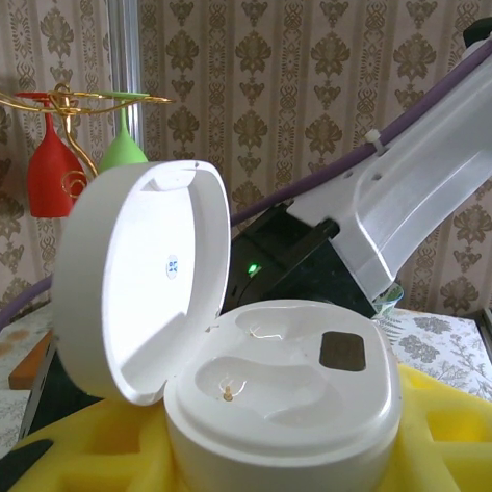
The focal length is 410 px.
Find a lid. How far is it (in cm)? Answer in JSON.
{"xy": [143, 268], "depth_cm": 7.8}
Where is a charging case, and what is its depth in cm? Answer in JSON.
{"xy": [279, 392], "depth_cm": 6.5}
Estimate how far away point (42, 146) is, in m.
0.563
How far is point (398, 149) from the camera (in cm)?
21.5
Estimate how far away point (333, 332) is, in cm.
8.5
